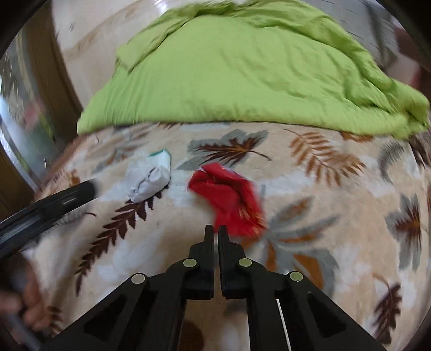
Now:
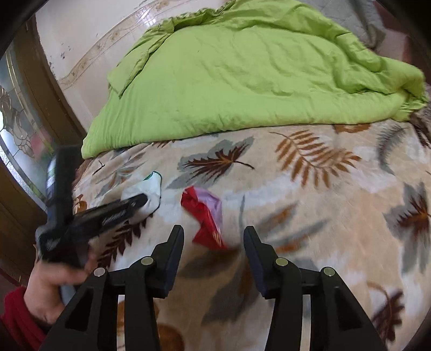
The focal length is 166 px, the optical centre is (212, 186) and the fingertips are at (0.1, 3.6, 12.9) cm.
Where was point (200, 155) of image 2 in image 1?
[212, 141]
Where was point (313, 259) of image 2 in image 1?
[329, 248]
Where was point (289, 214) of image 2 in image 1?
[306, 207]
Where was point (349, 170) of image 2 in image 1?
[358, 174]
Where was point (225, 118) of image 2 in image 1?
[241, 108]
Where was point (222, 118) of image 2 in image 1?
[237, 107]
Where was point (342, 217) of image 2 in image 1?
[353, 214]
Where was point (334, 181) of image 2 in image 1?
[345, 182]
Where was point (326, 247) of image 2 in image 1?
[340, 239]
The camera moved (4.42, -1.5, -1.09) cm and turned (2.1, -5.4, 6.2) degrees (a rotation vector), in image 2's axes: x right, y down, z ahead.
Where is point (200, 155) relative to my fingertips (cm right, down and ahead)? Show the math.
Same point in image 1: (212, 141)
Lens distortion: small
With the camera's turn undone = (212, 141) rotated by (-2.1, 5.4, -6.2) degrees = (223, 147)
Disparity in x = 223 - 200 = 23 px
Pixels from centre = 223 - 212 = 11 px
Depth = (focal length · move right - pixels from centre · move ahead) / disparity = (166 · 4.42 - 11 · (-1.09)) / 23 = (733.72 - (-11.99)) / 23 = 745.71 / 23 = 32.4 cm
Right of the camera ≈ -2.5 cm
Down from the camera ≈ -6.1 cm
Offset = (right, down, depth) - fingertips = (-2.5, -6.1, 32.4) - (0.1, 3.6, 12.9) = (-2.6, -9.7, 19.5) cm
Between the fingers? no
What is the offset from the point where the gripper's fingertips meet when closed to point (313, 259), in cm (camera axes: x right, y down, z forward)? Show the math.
Same point in image 1: (329, 248)
Lens distortion: too large to triangulate
Depth by eye ≈ 13.0 cm
Right of the camera ≈ 10.0 cm
Down from the camera ≈ 7.2 cm
Offset = (right, down, depth) - fingertips = (10.0, 7.2, 13.0) - (0.1, 3.6, 12.9) = (9.9, 3.6, 0.1) cm
Between the fingers? no
